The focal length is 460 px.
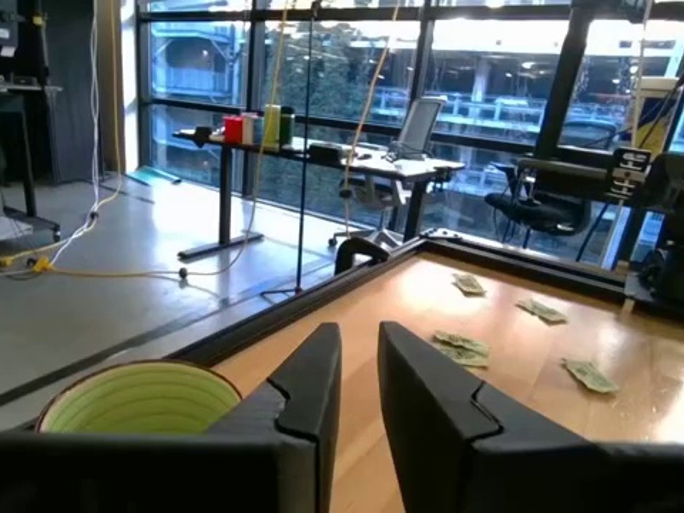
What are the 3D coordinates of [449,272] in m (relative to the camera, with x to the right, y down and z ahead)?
(0.165, 0.026, 0.733)

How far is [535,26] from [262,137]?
68.51 inches

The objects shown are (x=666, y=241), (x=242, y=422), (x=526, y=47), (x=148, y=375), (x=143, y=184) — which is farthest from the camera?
(x=143, y=184)

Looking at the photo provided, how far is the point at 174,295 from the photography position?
2290 millimetres

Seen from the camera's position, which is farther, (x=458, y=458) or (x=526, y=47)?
(x=526, y=47)

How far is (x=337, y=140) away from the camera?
3428 millimetres

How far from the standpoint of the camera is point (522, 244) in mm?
2791

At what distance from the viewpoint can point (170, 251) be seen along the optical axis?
284.0cm

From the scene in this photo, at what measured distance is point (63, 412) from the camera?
0.608 ft

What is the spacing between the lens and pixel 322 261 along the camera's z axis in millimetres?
2964

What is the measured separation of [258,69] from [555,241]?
8.248ft

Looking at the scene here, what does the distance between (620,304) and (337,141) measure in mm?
2926

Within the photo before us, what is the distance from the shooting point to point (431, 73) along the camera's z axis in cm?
305.6

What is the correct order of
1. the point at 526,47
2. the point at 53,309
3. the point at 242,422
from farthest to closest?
the point at 526,47, the point at 53,309, the point at 242,422

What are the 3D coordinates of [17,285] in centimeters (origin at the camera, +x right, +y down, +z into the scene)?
(-162.5, 14.6, 216.8)

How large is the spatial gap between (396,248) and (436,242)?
0.099 m

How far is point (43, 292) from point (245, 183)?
6.126 feet

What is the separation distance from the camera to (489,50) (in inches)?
113.47

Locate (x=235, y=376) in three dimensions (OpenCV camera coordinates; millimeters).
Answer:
(-93, 105, 394)

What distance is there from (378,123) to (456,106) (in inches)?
21.32

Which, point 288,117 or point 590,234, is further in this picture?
point 590,234

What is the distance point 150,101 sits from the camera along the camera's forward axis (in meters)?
4.232

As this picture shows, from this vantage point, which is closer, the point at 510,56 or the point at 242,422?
the point at 242,422
